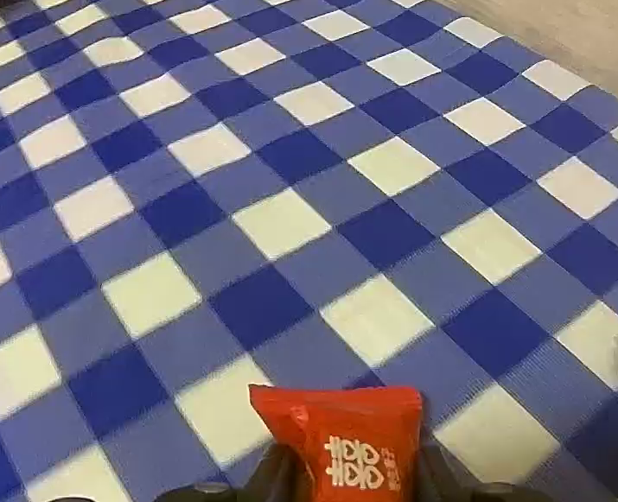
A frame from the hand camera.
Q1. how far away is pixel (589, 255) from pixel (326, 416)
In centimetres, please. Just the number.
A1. 13.2

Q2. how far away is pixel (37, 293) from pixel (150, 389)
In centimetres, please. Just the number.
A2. 6.3

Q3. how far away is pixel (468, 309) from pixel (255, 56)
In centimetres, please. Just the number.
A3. 18.2

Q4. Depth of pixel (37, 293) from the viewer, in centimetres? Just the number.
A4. 21.9

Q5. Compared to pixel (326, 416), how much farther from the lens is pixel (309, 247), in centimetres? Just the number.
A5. 8.3

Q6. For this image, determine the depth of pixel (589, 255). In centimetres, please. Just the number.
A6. 22.4

